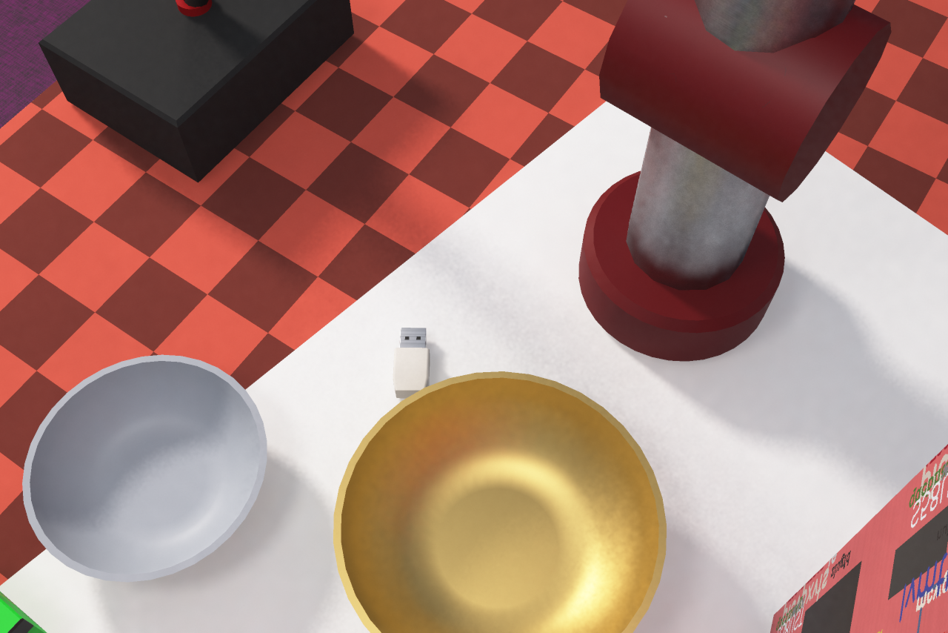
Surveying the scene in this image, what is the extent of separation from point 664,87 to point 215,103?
0.246m

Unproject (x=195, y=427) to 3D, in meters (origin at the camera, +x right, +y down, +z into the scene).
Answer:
(-0.123, 0.049, 0.459)

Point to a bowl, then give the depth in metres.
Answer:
[144, 468], 0.450 metres

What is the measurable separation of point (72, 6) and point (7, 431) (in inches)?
62.26

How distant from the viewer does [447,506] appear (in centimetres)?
44.2

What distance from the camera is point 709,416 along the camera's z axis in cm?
46.7

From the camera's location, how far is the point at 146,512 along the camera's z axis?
1.444 ft

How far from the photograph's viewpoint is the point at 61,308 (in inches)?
19.55

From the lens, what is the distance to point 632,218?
454 mm

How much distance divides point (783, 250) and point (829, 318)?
46 millimetres

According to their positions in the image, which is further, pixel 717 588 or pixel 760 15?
pixel 717 588

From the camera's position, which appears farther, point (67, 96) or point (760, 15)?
point (67, 96)

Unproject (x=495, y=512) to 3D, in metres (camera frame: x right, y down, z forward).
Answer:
(0.009, 0.083, 0.440)

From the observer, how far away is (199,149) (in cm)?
51.8

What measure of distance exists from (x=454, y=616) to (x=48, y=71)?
1.613m

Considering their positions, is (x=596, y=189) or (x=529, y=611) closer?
(x=529, y=611)

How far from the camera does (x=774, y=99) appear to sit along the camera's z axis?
339 mm

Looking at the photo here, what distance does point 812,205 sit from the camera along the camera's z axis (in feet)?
1.724
